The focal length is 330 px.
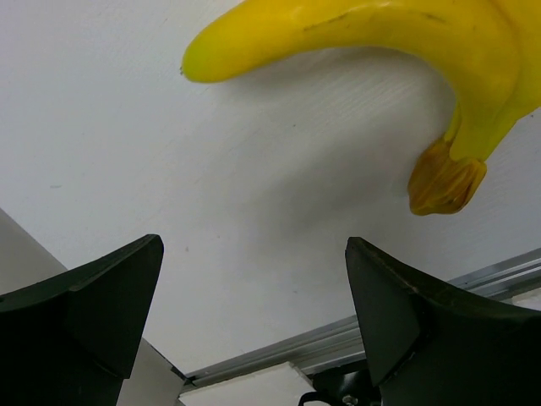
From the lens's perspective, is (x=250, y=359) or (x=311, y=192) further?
(x=250, y=359)

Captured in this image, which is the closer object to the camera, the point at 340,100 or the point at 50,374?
the point at 50,374

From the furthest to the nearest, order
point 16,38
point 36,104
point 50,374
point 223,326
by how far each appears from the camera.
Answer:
point 223,326 > point 36,104 > point 16,38 > point 50,374

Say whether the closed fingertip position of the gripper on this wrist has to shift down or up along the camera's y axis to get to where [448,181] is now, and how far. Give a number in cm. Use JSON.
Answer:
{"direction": "up", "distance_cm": 2.9}

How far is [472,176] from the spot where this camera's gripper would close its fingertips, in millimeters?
110

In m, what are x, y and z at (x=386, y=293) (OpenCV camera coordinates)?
(0.036, 0.026, 0.097)

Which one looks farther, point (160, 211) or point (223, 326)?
point (223, 326)

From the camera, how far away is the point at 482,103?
5.51 inches

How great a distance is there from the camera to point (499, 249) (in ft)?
0.744

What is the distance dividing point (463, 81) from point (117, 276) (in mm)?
151

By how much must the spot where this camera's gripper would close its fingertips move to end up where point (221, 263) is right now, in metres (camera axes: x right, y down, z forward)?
(-0.034, 0.035, 0.152)

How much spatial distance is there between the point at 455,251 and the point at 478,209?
3.6 cm

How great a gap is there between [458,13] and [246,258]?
22.4 centimetres

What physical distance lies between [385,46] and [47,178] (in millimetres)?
306

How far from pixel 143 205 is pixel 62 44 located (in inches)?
5.25

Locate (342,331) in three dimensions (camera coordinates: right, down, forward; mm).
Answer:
(73, 116, 307)

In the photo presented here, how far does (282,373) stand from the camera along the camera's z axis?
13.72 inches

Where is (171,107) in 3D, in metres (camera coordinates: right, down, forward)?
(-0.067, -0.071, 0.238)

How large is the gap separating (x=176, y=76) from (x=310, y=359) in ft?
0.952

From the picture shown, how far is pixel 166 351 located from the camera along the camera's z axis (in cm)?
39.6

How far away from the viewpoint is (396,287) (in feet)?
0.293

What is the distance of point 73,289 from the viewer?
8.6cm

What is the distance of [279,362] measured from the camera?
0.351 metres

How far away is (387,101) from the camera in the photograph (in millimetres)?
199

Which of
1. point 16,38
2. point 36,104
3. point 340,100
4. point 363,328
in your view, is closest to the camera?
point 363,328

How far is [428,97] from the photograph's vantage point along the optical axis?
0.192m

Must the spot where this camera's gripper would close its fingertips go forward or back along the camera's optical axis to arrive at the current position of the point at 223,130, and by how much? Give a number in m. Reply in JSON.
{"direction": "forward", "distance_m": 0.087}
